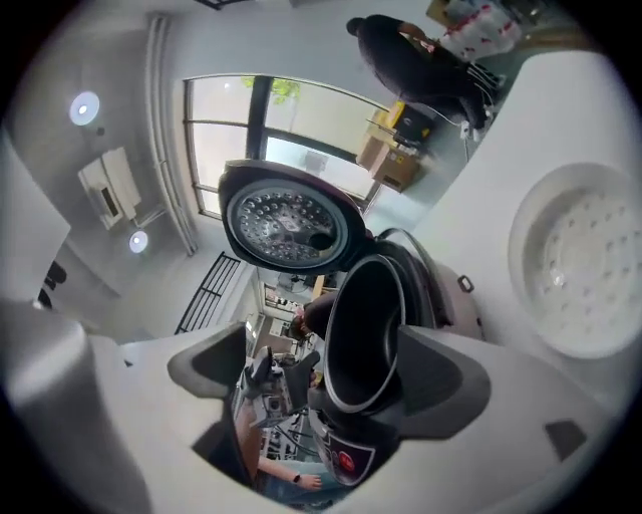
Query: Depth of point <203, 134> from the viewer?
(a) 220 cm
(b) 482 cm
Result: (a) 220 cm
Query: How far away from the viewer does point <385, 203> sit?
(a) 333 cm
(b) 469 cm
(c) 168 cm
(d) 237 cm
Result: (d) 237 cm
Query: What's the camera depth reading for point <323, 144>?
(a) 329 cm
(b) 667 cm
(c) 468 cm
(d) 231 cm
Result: (d) 231 cm
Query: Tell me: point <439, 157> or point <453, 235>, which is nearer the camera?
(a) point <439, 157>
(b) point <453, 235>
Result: (b) point <453, 235>
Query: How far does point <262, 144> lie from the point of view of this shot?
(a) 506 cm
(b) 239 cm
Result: (b) 239 cm
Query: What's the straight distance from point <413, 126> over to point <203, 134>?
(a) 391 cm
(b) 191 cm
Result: (a) 391 cm
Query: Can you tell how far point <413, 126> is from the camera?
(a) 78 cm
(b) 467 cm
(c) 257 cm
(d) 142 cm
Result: (d) 142 cm
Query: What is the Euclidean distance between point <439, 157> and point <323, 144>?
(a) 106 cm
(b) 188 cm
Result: (b) 188 cm
